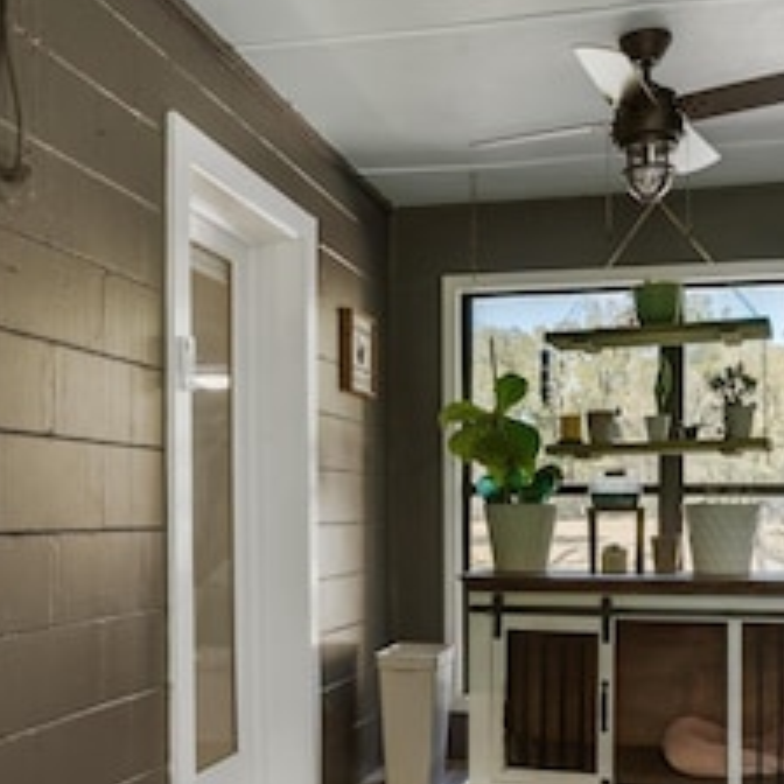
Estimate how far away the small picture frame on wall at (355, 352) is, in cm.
448.8
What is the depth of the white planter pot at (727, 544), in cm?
417.4
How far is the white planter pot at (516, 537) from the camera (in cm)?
429.7
